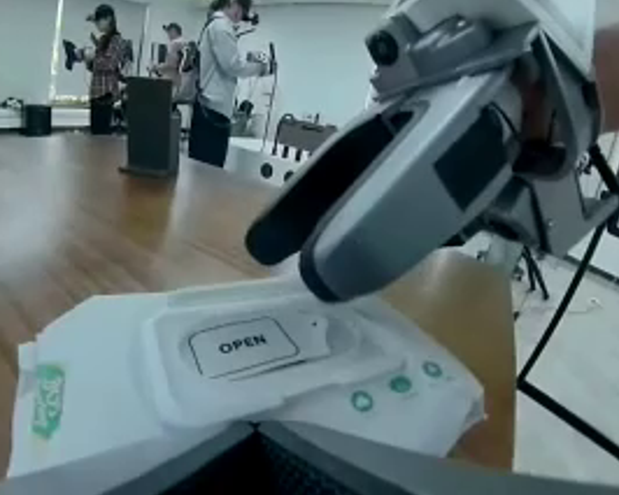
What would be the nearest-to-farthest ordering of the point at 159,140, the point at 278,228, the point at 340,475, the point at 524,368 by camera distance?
the point at 340,475 < the point at 278,228 < the point at 159,140 < the point at 524,368

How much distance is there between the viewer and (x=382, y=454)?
0.08 m

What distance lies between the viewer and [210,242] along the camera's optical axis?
34.8 cm

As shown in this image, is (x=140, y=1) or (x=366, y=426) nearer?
(x=366, y=426)

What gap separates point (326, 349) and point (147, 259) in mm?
205

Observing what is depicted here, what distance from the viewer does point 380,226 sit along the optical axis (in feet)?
0.33

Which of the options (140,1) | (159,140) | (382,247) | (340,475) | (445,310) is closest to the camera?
(340,475)

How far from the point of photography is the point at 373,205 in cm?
9.9

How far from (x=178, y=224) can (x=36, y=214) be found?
15.7 cm

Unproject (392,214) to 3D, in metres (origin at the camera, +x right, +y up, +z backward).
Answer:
(0.023, 0.009, -0.100)

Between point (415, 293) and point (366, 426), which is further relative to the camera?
point (415, 293)

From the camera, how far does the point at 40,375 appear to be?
0.10m

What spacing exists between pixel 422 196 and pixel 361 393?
7.2cm

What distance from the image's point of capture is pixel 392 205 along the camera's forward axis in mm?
100

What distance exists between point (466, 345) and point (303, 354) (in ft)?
0.68

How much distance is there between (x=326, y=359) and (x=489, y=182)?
0.278 ft

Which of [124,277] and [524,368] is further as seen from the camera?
[524,368]

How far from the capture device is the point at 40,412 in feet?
0.31

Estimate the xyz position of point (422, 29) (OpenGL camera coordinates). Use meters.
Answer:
(0.055, 0.100, -0.148)

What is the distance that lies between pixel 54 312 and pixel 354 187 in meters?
0.20

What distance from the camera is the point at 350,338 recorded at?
0.483ft

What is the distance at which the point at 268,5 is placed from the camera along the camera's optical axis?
176.94 inches

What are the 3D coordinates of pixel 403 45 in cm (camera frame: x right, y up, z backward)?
(4.6, 9.3, -15.0)
